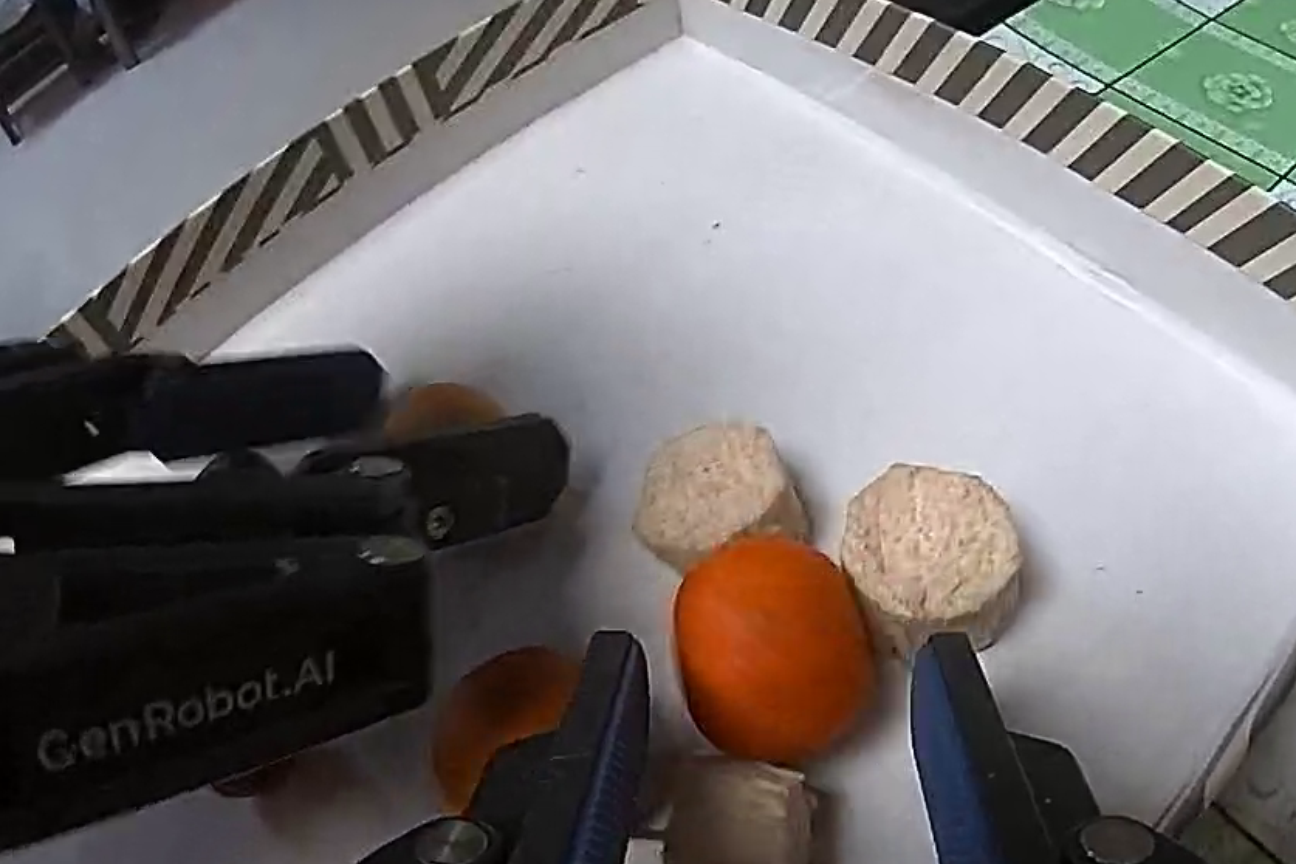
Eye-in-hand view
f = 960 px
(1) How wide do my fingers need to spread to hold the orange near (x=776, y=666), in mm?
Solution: The orange near (x=776, y=666): about 27 mm.
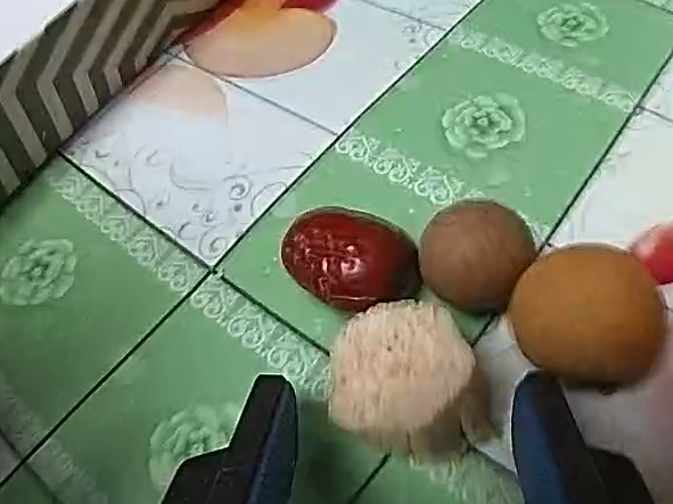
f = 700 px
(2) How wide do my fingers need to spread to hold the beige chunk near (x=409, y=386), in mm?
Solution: The beige chunk near (x=409, y=386): about 25 mm.
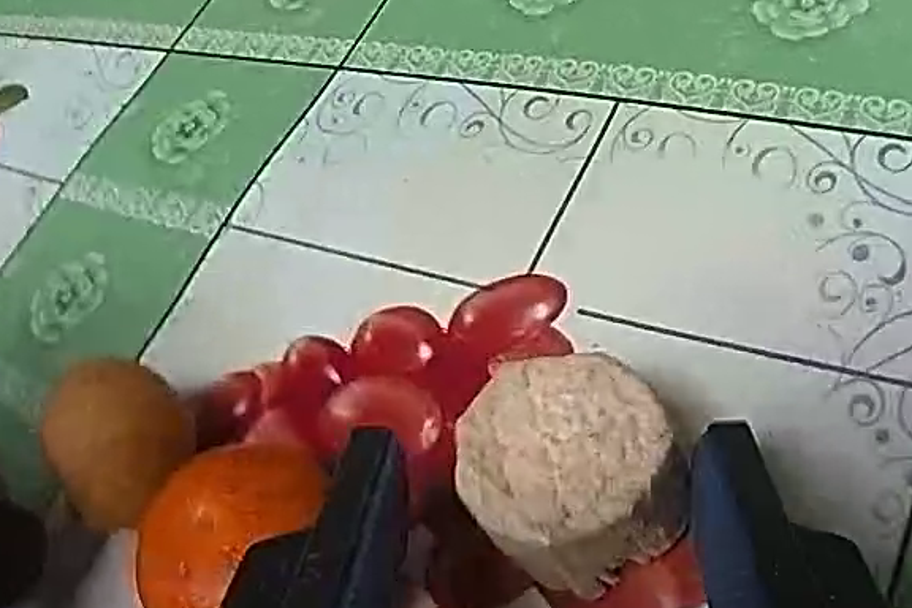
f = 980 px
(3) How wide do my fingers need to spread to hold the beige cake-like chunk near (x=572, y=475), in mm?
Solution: The beige cake-like chunk near (x=572, y=475): about 27 mm.
